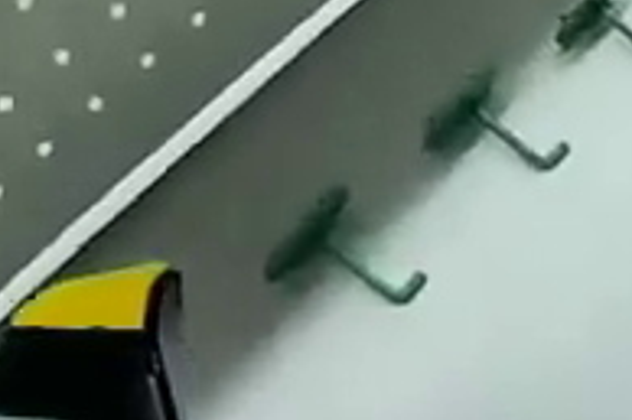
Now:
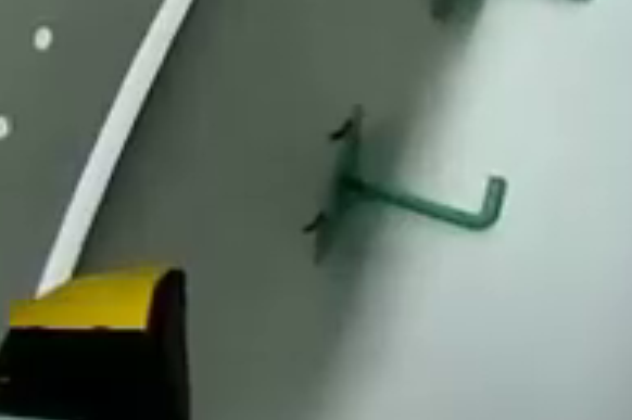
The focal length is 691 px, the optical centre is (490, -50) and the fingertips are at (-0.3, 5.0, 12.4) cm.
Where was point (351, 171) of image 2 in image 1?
[322, 231]
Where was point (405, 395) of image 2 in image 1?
[300, 419]
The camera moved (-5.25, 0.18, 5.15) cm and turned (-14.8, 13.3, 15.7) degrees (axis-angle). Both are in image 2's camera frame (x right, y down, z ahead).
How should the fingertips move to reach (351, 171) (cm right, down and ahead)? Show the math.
In image 1: (322, 231)
Lens distortion: large, but it has little effect on this depth
With the camera's turn undone = (322, 231) rotated by (14.8, -13.3, -15.7) degrees = (222, 108)
Shift in x = 222 - 351 = -129 px
Pixels from centre = 222 - 490 = -268 px
Depth = (focal length · move right - pixels from centre · move ahead) / shift = (691 · (-5.25) - (-268) · 5.15) / (-129) = (-3627.75 - (-1380.2)) / (-129) = -2247.55 / (-129) = 17.4 cm
Right of the camera ≈ -3.7 cm
Down from the camera ≈ 5.9 cm
Offset = (right, down, depth) - fingertips = (-3.7, 5.9, 17.4) - (-0.3, 5.0, 12.4) = (-3.4, 0.9, 5.0) cm
Between the fingers? no
